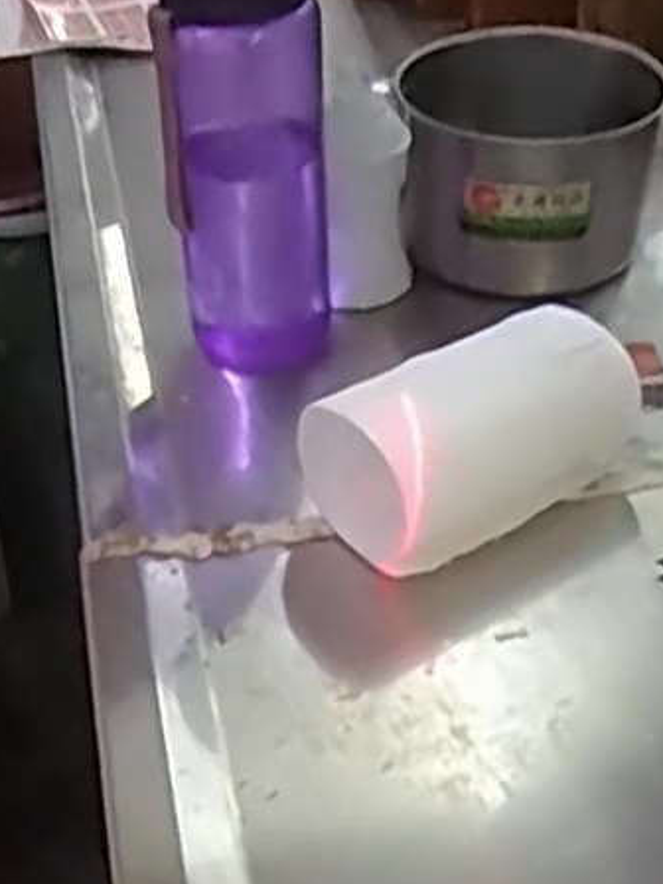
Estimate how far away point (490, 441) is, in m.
0.519
